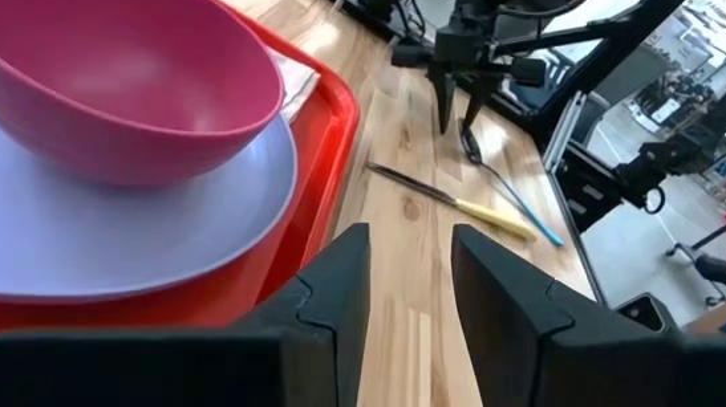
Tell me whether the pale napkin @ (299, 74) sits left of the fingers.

yes

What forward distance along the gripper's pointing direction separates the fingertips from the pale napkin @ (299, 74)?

about 35.6 cm

